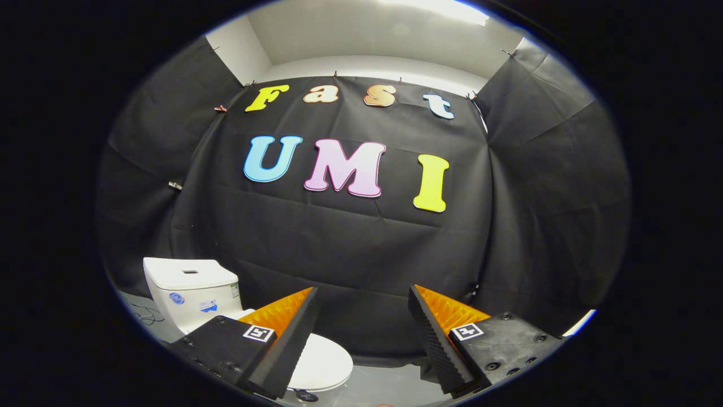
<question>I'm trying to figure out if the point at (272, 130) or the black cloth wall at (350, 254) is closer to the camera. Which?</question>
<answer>the black cloth wall at (350, 254)</answer>
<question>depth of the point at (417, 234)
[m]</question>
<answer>0.779 meters</answer>
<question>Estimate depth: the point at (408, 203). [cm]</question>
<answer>81.2 centimeters</answer>
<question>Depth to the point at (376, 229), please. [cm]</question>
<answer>77.7 centimeters</answer>
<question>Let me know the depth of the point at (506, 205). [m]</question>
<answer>0.760 meters</answer>
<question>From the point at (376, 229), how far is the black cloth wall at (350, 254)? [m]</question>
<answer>0.162 meters</answer>
